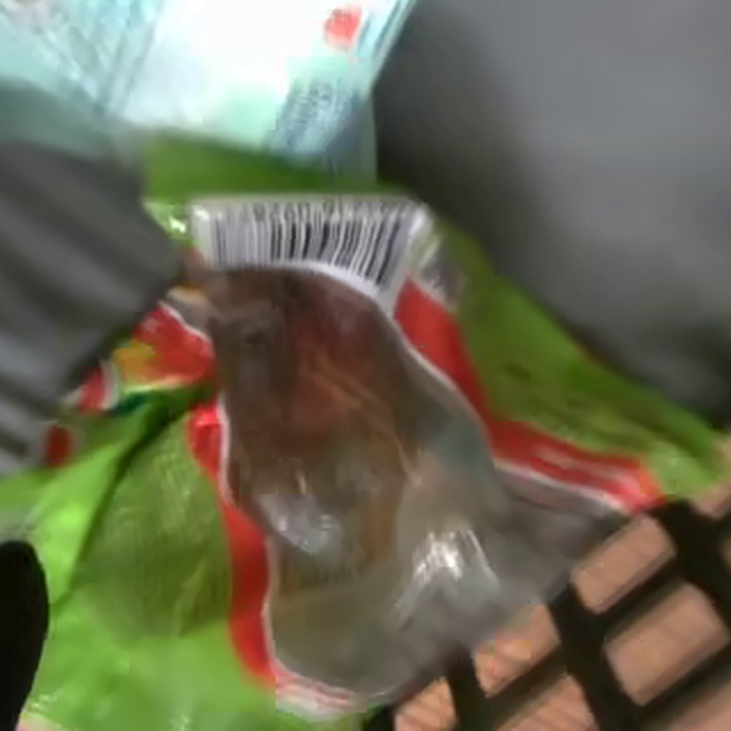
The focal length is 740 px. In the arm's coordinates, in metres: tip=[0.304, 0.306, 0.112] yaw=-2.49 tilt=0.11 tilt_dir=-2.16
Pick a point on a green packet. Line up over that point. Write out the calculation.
Green packet: pixel (433, 392)
Where the gripper would land: (392, 381)
Error right in the image ≈ 0.008 m
Error up in the image ≈ -0.001 m
Image right, in the arm's axes = (cos(yaw), sin(yaw)) = (cos(-2.49), sin(-2.49)) = (-0.795, -0.606)
Image up, in the arm's axes = (-sin(yaw), cos(yaw)) = (0.606, -0.795)
Move = error right × image right + error up × image up = 0.008 × (-0.795, -0.606) + (-0.001) × (0.606, -0.795) = (-0.007, -0.004) m
New position = tip + move = (0.304, 0.306) + (-0.007, -0.004) = (0.297, 0.302) m
Distance to move = √((-0.007)² + (-0.004)²) = 0.008 m
Lined up already (within 0.02 m)? 0.008 < 0.02, so yes
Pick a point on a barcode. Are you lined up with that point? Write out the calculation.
Barcode: pixel (347, 233)
Where the gripper would land: (392, 381)
Error right in the image ≈ -0.008 m
Error up in the image ≈ 0.029 m
Image right, in the arm's axes = (cos(yaw), sin(yaw)) = (cos(-2.49), sin(-2.49)) = (-0.795, -0.606)
Image up, in the arm's axes = (-sin(yaw), cos(yaw)) = (0.606, -0.795)
Move = error right × image right + error up × image up = -0.008 × (-0.795, -0.606) + 0.029 × (0.606, -0.795) = (0.024, -0.018) m
New position = tip + move = (0.304, 0.306) + (0.024, -0.018) = (0.328, 0.288) m
Distance to move = √(0.024² + (-0.018)²) = 0.030 m
Lined up (within 0.02 m)? 0.030 ≥ 0.02, so no
